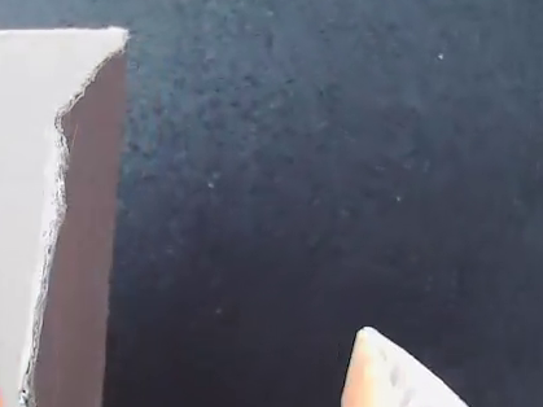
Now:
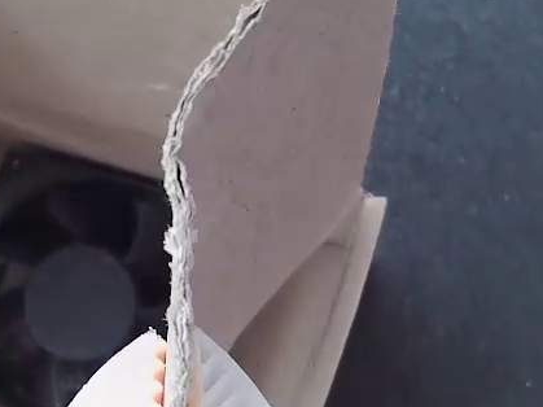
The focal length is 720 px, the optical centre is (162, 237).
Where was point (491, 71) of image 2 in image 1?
[456, 159]
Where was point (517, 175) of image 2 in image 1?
[496, 283]
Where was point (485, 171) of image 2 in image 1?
[456, 287]
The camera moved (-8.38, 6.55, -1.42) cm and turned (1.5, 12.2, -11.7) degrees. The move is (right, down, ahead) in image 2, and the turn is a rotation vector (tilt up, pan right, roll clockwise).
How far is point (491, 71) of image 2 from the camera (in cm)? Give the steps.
Same point in image 1: (456, 159)
Lens distortion: too large to triangulate
Depth: about 26.6 cm
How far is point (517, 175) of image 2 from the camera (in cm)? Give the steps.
Same point in image 1: (496, 283)
Lens distortion: too large to triangulate
Depth: about 25.7 cm
